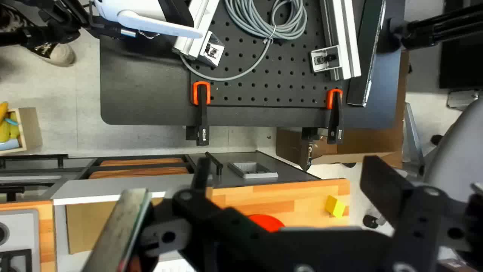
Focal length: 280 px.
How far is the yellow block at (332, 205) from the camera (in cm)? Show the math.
Actual size ~ 5.3 cm
Edges: (326, 201), (343, 212)
Size in the image = sqrt((343 - 326)**2 + (212 - 201)**2) = 20 px
Distance from the camera = focal length * actual size / size in the image = 280 * 5.3 / 20 = 74.2 cm
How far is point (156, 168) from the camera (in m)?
0.972
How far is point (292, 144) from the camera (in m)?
1.191
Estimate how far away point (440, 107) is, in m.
1.763
